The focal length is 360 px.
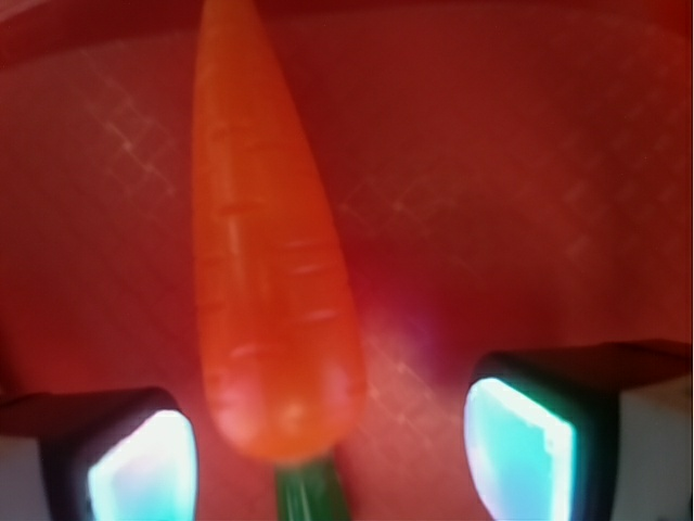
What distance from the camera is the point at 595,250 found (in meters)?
0.076

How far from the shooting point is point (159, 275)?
0.281ft

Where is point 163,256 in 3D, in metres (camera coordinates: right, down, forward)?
(-0.040, -0.002, 0.085)

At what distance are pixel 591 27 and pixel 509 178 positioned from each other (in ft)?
0.132

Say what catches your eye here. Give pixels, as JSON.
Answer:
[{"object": "carrot", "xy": [272, 271]}]

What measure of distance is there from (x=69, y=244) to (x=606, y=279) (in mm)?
129

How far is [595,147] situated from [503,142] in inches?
0.83

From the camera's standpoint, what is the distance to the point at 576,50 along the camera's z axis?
0.242 feet

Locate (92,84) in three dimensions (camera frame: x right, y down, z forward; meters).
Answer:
(-0.059, -0.045, 0.084)

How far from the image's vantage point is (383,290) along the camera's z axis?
8.1cm

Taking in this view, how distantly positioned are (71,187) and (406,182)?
0.271ft

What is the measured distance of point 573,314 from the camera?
0.254 feet

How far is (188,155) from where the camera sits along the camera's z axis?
8.3 cm

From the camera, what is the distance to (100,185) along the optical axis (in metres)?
0.086

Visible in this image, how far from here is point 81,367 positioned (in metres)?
0.089
